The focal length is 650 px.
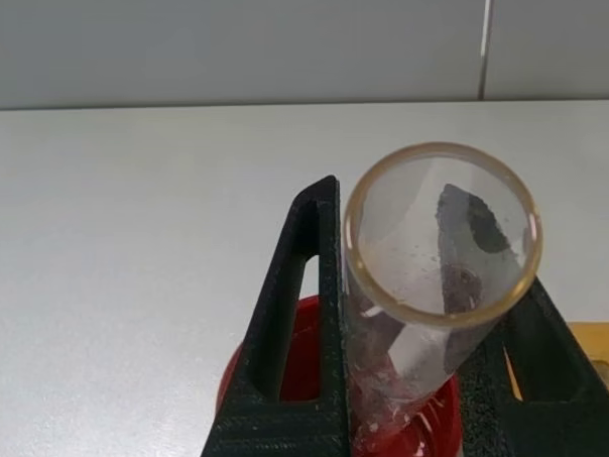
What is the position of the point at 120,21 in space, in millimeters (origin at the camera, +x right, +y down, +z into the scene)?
(-106, -119, 379)

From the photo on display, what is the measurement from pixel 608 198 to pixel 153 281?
253 millimetres

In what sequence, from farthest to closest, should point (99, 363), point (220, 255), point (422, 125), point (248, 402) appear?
point (422, 125)
point (220, 255)
point (99, 363)
point (248, 402)

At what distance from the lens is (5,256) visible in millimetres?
389

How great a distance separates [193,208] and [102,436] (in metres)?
0.135

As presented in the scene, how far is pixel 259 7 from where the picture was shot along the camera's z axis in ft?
1.170

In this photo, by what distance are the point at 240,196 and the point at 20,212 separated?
138mm

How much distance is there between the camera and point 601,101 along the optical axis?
383 mm

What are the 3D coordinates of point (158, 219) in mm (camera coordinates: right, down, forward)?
(-85, -5, 386)

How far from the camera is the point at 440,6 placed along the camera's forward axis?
34.1 cm

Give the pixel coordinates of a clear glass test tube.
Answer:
(435, 269)

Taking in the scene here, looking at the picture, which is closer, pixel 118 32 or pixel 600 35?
pixel 600 35

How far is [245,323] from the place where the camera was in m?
0.340

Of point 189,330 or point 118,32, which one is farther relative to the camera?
point 118,32

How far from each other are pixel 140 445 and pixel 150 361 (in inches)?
1.65

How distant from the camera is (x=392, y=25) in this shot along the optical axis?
0.356 metres

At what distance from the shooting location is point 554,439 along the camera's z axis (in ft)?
0.245

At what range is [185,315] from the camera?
34.8 cm
